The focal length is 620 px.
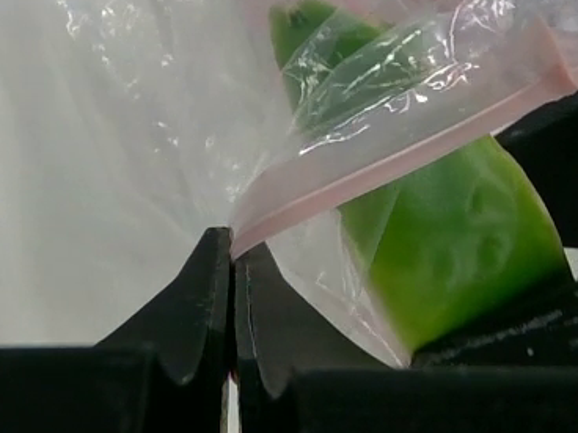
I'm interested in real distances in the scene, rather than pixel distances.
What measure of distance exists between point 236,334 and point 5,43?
0.300m

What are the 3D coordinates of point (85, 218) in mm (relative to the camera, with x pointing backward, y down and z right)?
(-332, 1, -113)

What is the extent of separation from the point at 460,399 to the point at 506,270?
0.123 metres

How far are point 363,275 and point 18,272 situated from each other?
0.702 ft

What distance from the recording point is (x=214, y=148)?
386 millimetres

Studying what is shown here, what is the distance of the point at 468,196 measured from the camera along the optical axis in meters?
0.146

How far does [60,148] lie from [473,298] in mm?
255

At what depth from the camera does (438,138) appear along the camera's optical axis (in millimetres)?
132

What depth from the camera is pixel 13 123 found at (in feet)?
1.038

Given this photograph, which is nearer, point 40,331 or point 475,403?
point 475,403

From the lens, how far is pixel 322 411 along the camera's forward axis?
33 mm

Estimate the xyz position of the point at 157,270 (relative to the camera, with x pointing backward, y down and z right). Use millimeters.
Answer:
(-355, 31, -76)

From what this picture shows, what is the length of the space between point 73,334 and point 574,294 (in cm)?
24.6

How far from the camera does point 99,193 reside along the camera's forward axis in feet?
1.118

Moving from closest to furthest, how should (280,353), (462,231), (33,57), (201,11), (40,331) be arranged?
(280,353), (462,231), (40,331), (33,57), (201,11)

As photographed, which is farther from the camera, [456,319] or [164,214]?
[164,214]

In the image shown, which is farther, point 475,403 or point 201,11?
point 201,11

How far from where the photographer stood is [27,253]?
30.6 centimetres

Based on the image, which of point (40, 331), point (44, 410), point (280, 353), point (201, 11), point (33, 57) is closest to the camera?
point (44, 410)

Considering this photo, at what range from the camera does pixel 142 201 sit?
35.8 cm

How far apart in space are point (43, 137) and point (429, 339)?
251 mm

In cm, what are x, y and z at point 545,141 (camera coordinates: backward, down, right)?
(-19.2, -2.3, 7.7)

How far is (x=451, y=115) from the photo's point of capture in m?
0.136
